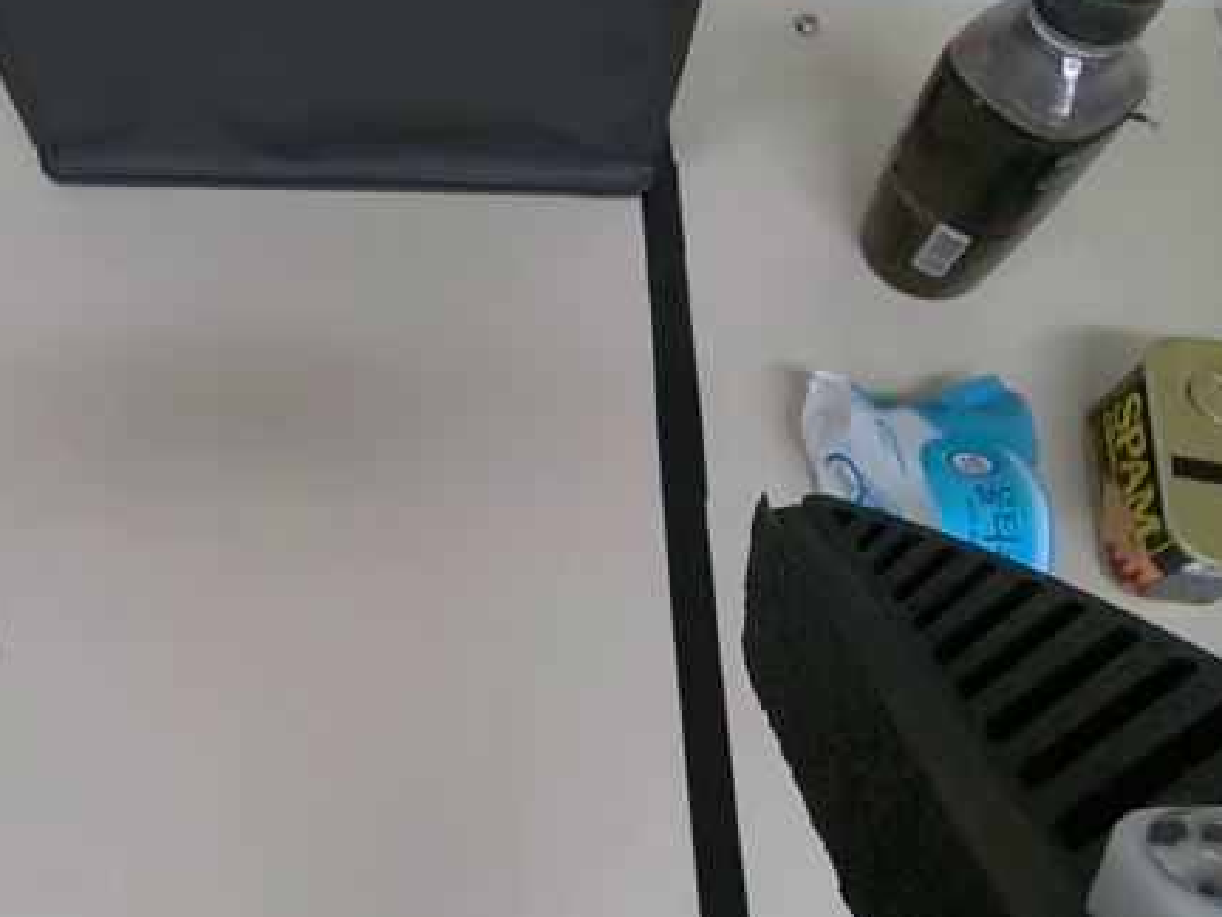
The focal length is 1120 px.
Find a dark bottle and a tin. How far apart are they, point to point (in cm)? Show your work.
Dark bottle: pixel (1045, 77), depth ≈ 40.0 cm
Tin: pixel (1195, 454), depth ≈ 43.1 cm
Gap in the image plane ≈ 15.6 cm
Depth gap = 43.1 - 40.0 = 3.1 cm
Distance = sqrt(gap in the image plane^2 + depth gap^2) = sqrt(15.6^2 + 3.1^2) = 15.9 cm
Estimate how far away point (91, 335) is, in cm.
50.0
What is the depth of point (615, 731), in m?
0.429
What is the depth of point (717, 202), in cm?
53.5
